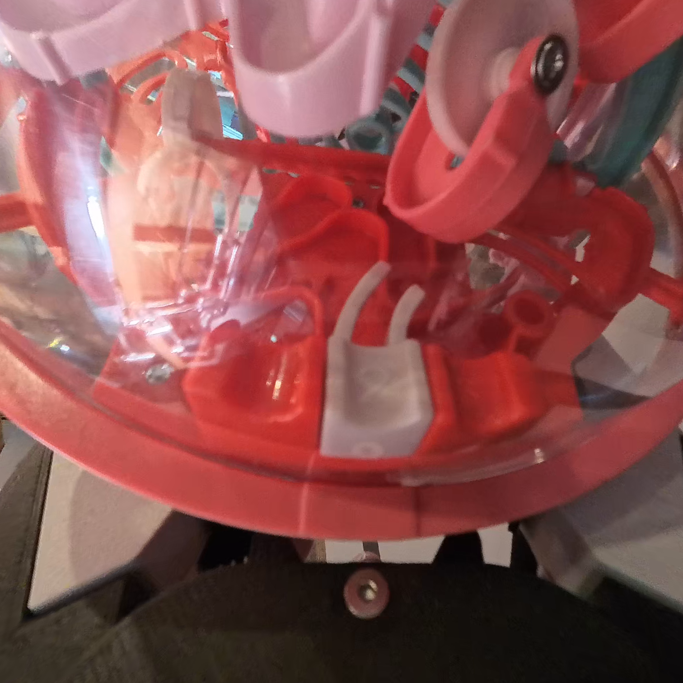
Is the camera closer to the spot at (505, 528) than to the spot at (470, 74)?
No.
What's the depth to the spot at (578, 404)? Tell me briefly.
Roughly 5.8 centimeters from the viewpoint.
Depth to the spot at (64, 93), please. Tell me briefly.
5.9 centimeters or so.
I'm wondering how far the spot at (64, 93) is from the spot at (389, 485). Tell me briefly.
It comes to 7.9 centimeters.
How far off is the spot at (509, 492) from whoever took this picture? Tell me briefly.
The spot at (509, 492) sits about 5.9 centimeters away.
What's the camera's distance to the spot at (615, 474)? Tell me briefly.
I'd estimate 6.0 centimeters.
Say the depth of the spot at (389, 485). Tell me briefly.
It's about 5.8 centimeters away.
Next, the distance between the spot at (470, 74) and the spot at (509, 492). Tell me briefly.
About 6.5 centimeters apart.
